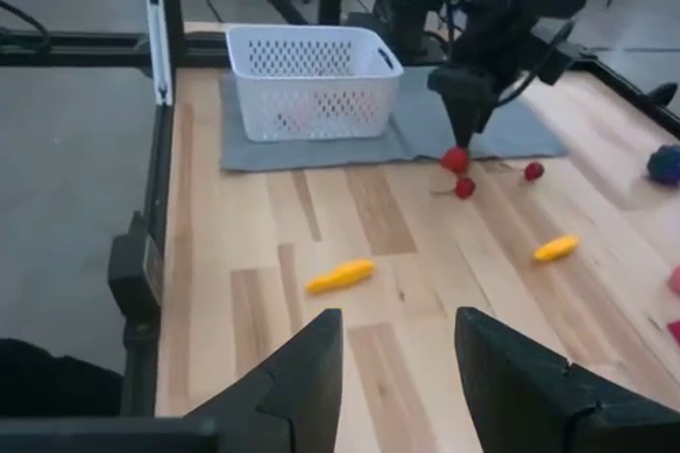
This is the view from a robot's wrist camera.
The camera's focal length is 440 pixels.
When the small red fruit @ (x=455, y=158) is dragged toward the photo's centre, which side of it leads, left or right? left
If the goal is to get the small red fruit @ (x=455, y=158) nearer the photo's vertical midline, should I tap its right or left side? right
